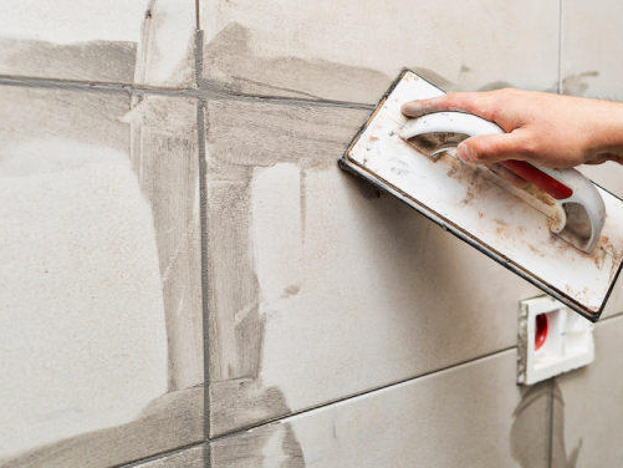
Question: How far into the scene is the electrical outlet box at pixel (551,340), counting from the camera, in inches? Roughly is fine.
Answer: About 24 in

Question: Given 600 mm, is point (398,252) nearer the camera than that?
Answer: Yes

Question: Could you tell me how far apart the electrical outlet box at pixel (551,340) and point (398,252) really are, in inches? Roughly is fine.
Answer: About 10 in

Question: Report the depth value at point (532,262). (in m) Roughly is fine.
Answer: About 0.42 m

